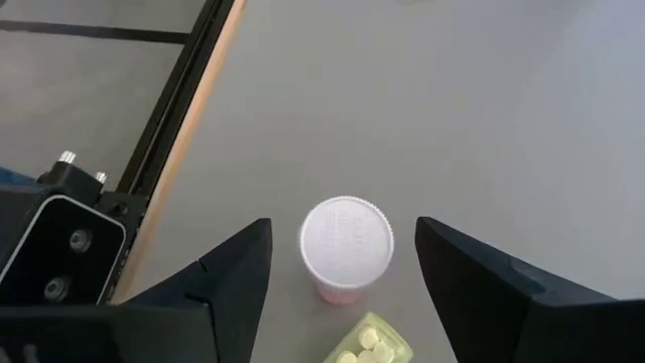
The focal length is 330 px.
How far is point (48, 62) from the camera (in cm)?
133.6
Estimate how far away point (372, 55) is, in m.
0.204
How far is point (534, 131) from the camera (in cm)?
17.5
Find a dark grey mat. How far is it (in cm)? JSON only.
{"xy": [504, 120], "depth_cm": 17.9}
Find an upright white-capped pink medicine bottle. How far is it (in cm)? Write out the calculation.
Pixel: (346, 247)
Opposite edges: (311, 276), (380, 209)
Apparent span = √((380 − 311)² + (276 − 209)²) = 96 px
Physical span ≈ 2.7 cm
Depth = focal length × physical span / apparent span = 330 × 2.7 / 96 = 9.3 cm
